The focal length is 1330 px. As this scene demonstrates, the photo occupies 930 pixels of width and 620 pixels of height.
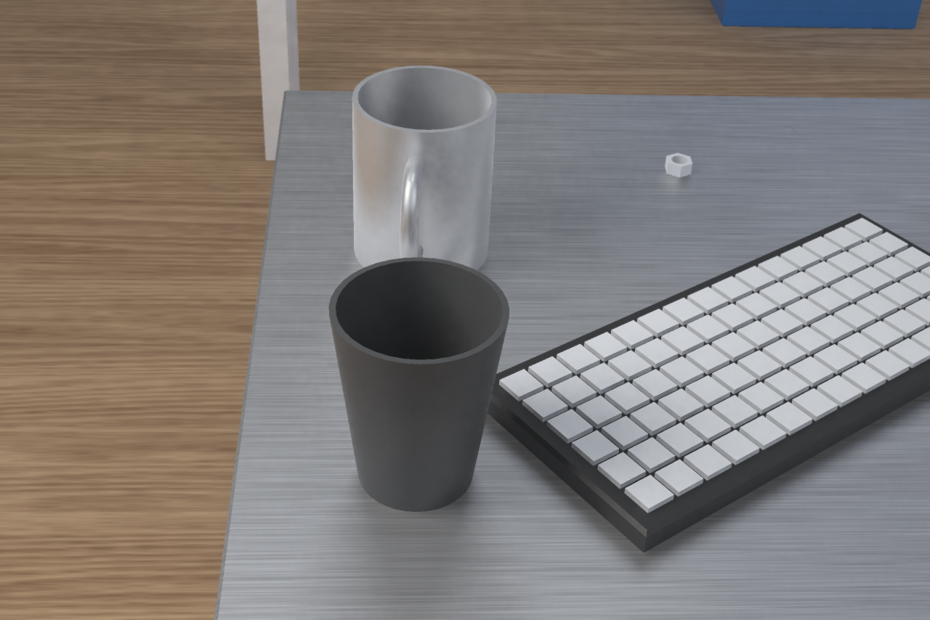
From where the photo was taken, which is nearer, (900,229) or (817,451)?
(817,451)

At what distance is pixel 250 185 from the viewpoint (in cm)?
208.3

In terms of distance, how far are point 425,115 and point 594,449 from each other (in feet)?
0.832

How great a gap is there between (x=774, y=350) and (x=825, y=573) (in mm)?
143

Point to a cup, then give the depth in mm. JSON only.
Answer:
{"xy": [416, 400], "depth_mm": 568}

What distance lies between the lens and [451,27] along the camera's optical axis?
8.494 ft

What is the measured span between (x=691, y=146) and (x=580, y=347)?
0.888 feet

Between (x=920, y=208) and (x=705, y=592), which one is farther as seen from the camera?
(x=920, y=208)

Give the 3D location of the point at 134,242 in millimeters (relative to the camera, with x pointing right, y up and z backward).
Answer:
(-482, 98, -1941)

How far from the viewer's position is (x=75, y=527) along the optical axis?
148.0 centimetres

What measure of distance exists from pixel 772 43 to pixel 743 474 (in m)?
2.100

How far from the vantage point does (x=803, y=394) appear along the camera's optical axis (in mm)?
675

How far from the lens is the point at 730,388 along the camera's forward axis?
0.678 m

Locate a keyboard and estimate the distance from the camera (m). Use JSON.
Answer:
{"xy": [728, 379], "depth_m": 0.683}

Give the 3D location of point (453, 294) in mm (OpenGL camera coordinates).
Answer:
(-6, 7, -619)

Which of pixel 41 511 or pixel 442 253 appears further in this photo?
pixel 41 511

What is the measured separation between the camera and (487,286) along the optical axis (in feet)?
1.980

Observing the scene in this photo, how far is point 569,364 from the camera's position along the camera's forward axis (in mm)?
687

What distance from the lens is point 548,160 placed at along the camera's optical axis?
0.891 m
